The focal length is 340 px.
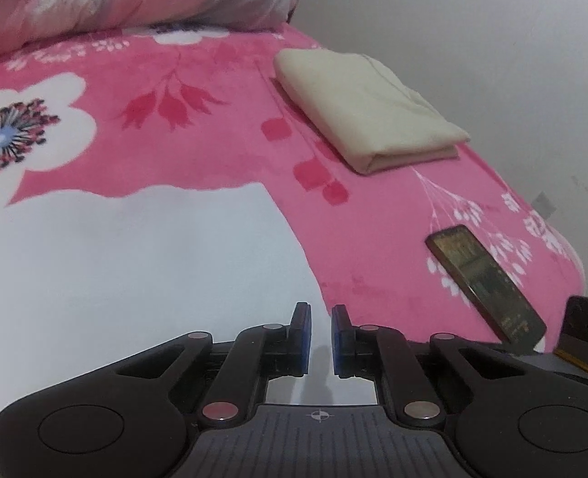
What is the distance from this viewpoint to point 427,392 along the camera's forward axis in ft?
0.224

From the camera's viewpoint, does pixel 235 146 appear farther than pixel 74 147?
Yes

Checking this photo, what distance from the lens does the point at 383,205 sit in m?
0.358

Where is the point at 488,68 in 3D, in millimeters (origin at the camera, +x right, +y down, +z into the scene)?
(718, -646, 1013)

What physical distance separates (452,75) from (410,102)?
905 millimetres

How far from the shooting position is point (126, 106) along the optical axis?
13.48 inches

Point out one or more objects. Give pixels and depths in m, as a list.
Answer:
- pink flowered bedspread (211,83): 0.430 m
- white garment (138,260): 0.207 m
- dark phone (484,283): 0.308 m
- white wall (525,46): 0.866 m
- folded cream garment (366,105): 0.417 m

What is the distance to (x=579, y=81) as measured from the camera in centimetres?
75.9

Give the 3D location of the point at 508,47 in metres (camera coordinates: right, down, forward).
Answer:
(0.771, -0.705, 0.921)

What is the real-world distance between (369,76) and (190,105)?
0.277 meters

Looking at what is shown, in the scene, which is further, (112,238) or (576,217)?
(576,217)

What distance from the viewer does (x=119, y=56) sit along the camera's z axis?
1.337ft

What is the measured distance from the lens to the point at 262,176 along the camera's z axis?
1.089 ft

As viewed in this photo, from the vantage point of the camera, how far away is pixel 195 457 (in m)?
0.051

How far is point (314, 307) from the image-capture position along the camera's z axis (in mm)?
220

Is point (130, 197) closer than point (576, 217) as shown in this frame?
Yes

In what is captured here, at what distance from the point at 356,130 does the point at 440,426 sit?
1.197 ft

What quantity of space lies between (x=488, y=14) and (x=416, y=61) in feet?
1.273
